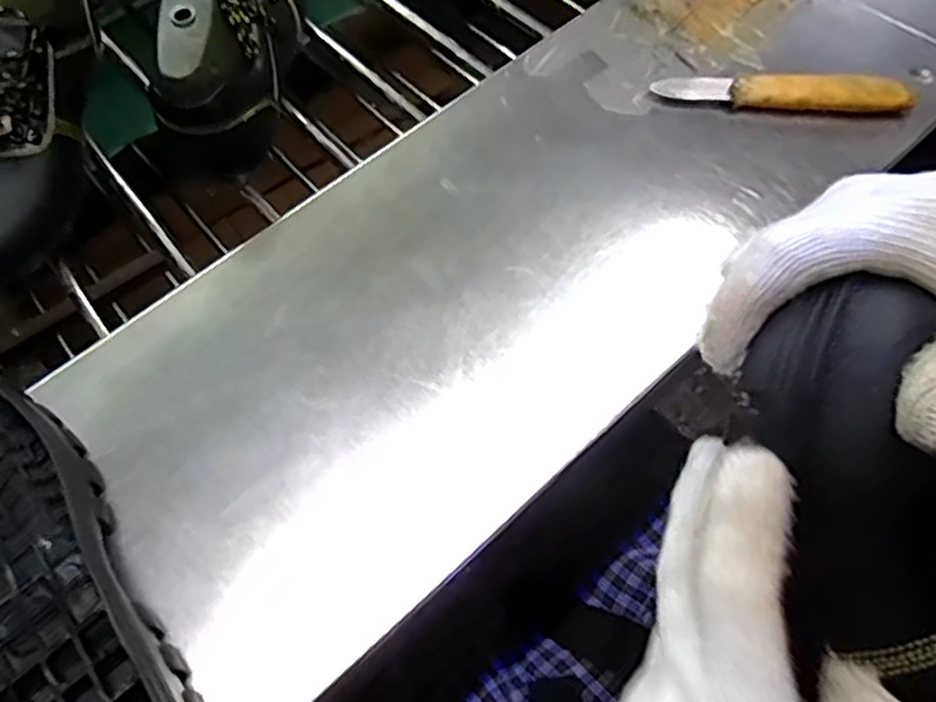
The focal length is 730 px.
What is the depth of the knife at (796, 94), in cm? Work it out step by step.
Edge pixels: (649, 94), (914, 94)
Actual size parallel to the image plane ~ 18.0 cm
Size in the image = 914 - 649 = 265 px
Distance = focal length * actual size / size in the image = 730 * 18.0 / 265 = 49.6 cm
